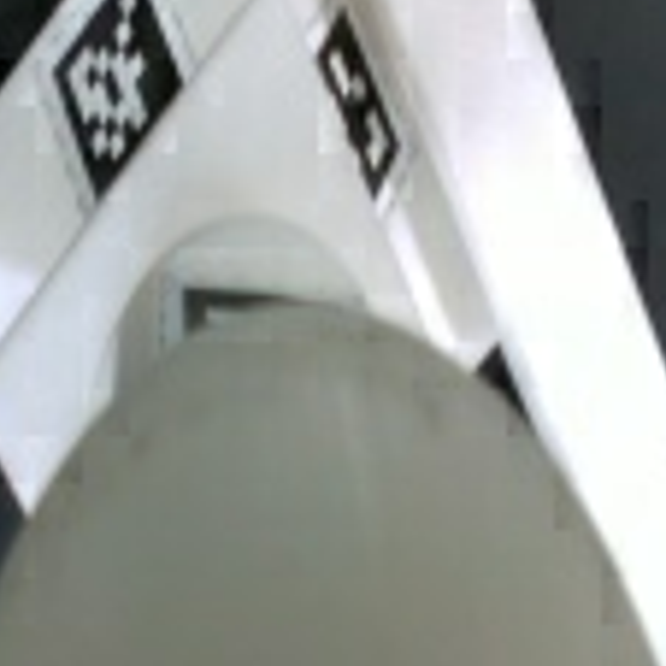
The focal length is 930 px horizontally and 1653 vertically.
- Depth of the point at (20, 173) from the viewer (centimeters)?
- The camera is separated from the point at (20, 173) by 17.7 cm.
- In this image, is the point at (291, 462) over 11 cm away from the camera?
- no
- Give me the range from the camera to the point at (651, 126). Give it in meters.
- The point at (651, 126) lies at roughly 0.211 m from the camera.
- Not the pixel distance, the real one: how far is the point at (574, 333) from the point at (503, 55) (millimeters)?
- The distance from the point at (574, 333) to the point at (503, 55) is 34 mm.
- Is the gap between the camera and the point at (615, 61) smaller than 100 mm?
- no
